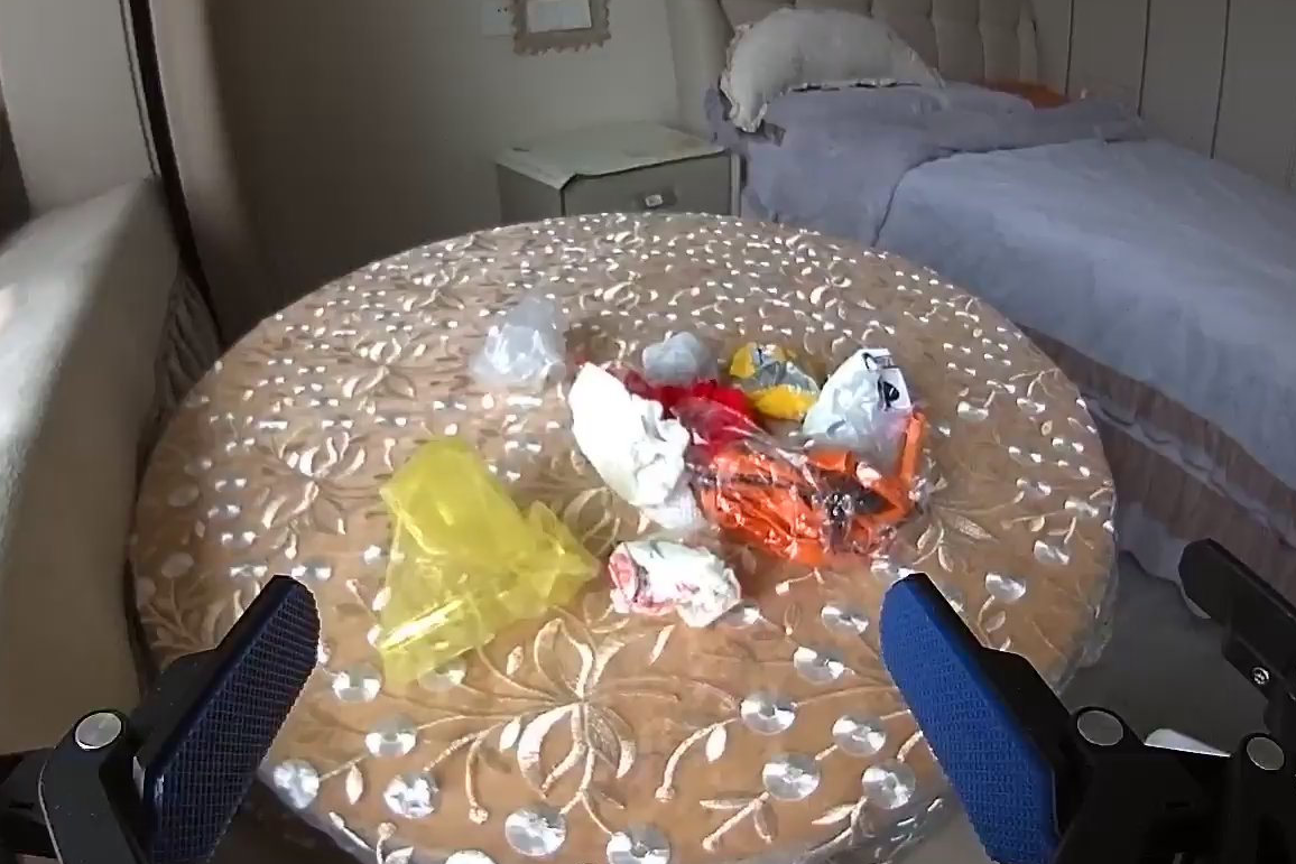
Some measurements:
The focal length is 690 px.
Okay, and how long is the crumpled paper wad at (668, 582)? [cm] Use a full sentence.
Based on the photo, the length of the crumpled paper wad at (668, 582) is estimated at 6.6 cm.
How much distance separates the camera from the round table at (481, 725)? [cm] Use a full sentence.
The camera is separated from the round table at (481, 725) by 29.1 cm.
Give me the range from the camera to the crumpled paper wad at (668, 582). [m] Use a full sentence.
From where the picture was taken, the crumpled paper wad at (668, 582) is about 0.320 m away.
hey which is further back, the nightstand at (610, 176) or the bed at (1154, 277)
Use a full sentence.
Between the bed at (1154, 277) and the nightstand at (610, 176), the one that lies farther from the camera is the nightstand.
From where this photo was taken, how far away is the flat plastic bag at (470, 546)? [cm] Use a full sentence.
From the lens, the flat plastic bag at (470, 546) is about 31.2 cm away.
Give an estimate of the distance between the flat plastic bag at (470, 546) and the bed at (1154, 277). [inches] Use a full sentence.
The distance separating the flat plastic bag at (470, 546) and the bed at (1154, 277) is roughly 42.6 in.
